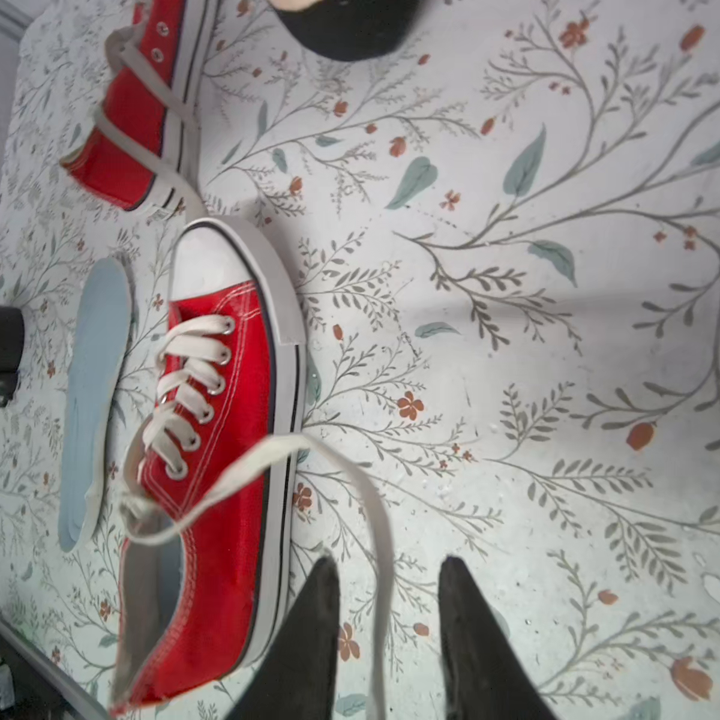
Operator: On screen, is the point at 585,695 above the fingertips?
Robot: no
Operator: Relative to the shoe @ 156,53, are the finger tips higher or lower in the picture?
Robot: lower
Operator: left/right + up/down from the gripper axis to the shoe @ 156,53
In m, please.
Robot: 0.181 meters left / 0.141 meters up
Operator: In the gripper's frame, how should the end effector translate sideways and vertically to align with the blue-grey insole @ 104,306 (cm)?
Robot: 26.2 centimeters left / 4.0 centimeters down
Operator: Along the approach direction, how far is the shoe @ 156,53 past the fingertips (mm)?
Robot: 305 millimeters
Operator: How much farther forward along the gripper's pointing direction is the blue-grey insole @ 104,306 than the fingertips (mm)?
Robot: 280 millimeters
